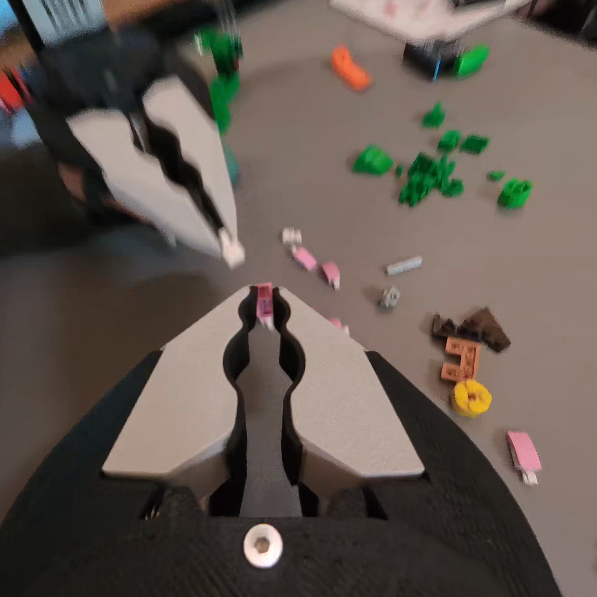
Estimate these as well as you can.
The point at (534, 93) sits deeper in the scene than the point at (224, 567), by 265 mm.
The point at (116, 146) appears at a camera distance of 154 mm.
From the camera's viewpoint, the closer of the point at (513, 144) and the point at (187, 30) is the point at (513, 144).
The point at (146, 312) has a depth from the camera of 238 mm.
The point at (25, 159) is at a depth of 255 mm.
Measured in 3D, the distance from the point at (513, 144) to the point at (534, 93) is 69 mm.
